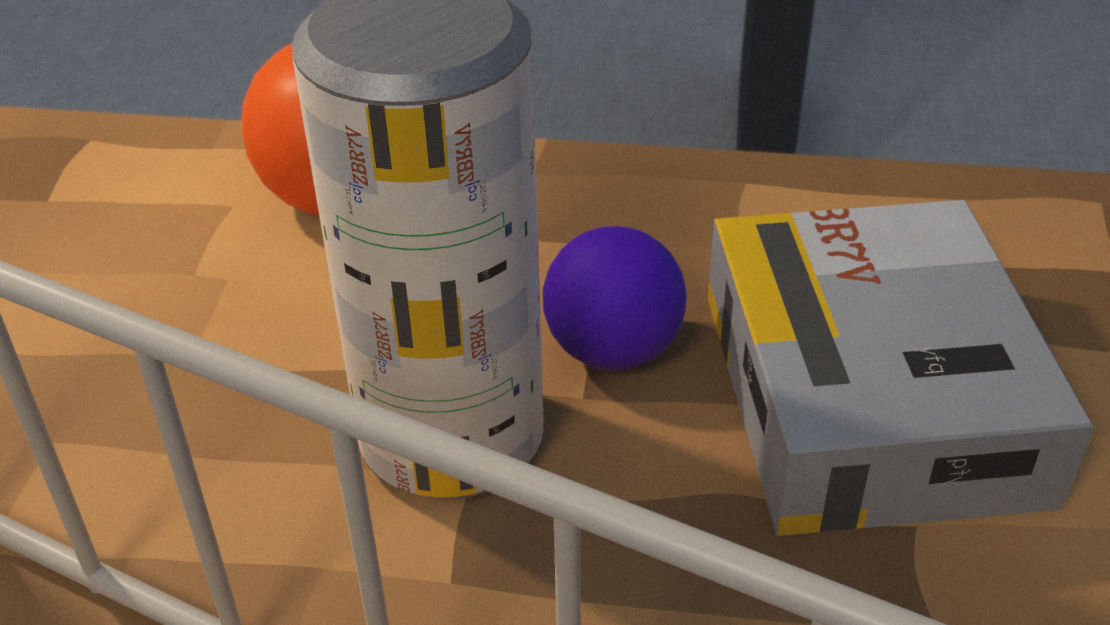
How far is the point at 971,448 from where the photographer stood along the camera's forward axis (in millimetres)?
329

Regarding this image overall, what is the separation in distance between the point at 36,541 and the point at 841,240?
0.239 m

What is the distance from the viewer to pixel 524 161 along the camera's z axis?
11.70 inches

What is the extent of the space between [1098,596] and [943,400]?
62 millimetres

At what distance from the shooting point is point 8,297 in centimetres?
25.8

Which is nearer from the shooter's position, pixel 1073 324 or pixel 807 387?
pixel 807 387

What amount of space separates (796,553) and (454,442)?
0.150 m

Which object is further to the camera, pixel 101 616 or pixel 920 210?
pixel 920 210

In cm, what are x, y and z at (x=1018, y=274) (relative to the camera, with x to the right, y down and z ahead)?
(15.2, -1.3, 42.5)

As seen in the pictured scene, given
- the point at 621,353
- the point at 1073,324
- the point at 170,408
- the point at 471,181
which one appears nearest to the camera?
the point at 170,408

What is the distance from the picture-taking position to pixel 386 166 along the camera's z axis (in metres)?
0.279

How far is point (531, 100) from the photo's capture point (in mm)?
294

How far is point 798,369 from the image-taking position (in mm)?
345

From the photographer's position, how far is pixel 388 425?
0.226 m

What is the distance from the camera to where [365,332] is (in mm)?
318

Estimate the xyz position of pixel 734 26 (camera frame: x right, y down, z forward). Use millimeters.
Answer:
(304, -484, 2197)

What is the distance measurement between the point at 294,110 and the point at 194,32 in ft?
6.298
